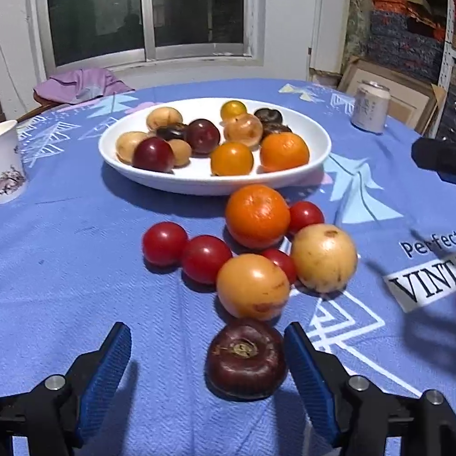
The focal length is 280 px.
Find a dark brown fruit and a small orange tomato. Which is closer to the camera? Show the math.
Dark brown fruit: at (245, 361), depth ~ 12.3 cm
Small orange tomato: at (229, 159), depth ~ 22.4 cm
Comparison: 12.3 < 22.4
Answer: dark brown fruit
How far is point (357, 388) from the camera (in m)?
0.069
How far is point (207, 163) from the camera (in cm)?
27.9
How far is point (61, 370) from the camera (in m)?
0.136
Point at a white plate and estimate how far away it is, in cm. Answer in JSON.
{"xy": [193, 179], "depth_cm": 20.0}
